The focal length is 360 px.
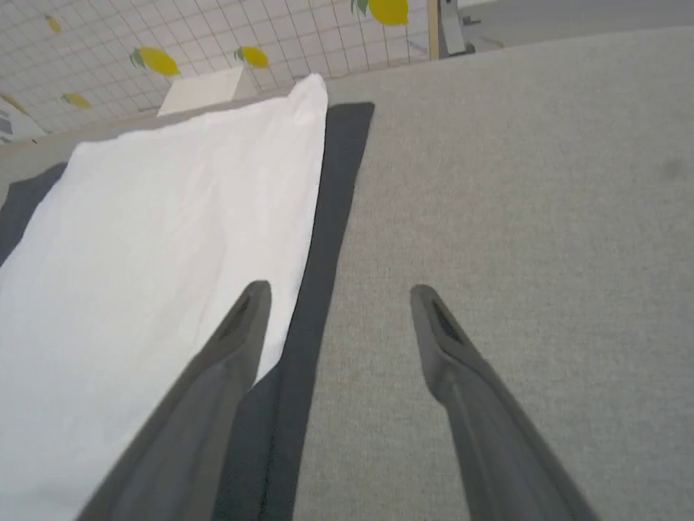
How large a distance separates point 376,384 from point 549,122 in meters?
0.25

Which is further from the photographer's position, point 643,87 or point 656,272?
point 643,87

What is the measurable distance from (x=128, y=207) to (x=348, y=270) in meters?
0.26

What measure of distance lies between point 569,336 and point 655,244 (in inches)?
3.44

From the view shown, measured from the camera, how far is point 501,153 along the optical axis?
287 mm

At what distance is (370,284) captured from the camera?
251 mm

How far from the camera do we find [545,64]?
33.7 cm

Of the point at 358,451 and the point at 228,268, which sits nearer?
the point at 358,451

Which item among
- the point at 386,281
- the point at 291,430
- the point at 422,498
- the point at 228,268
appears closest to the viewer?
the point at 422,498

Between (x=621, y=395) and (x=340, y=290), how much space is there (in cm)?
17.3

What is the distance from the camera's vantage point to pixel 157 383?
25.1 centimetres

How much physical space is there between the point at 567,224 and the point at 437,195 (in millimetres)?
90

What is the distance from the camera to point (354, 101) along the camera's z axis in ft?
1.20

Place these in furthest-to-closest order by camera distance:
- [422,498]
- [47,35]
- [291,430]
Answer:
1. [47,35]
2. [291,430]
3. [422,498]

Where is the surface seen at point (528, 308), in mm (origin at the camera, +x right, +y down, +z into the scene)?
(112, 30, 227)

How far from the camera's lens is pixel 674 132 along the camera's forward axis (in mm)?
271

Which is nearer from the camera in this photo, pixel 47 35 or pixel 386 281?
pixel 386 281

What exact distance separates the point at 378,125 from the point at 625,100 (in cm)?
20.1

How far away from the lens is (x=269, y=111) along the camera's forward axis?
1.281ft

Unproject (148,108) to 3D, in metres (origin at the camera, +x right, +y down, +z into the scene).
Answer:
(-0.590, -0.454, 1.017)

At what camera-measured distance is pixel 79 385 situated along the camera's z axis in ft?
0.88

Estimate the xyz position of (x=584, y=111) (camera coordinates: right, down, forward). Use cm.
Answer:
(19.3, -12.2, 29.6)

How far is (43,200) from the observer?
0.41 m
